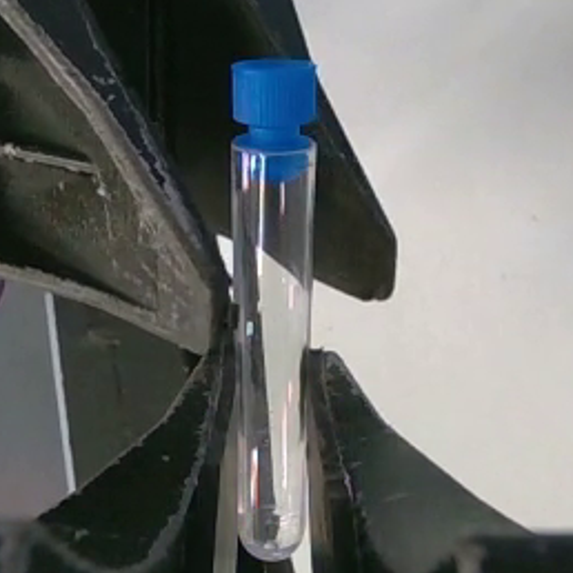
Would a 0.9 inches slot accommodate the blue-capped tube widthwise? True or false?
true
Can you tell how far the blue-capped tube is from the camera? Use a full sentence.
The distance between the lens and the blue-capped tube is 5.0 inches.
